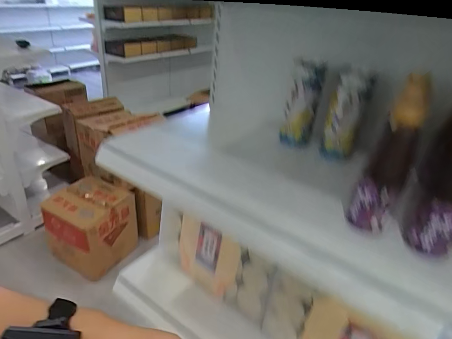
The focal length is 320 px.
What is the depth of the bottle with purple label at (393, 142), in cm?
32.1
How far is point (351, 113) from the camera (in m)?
0.464
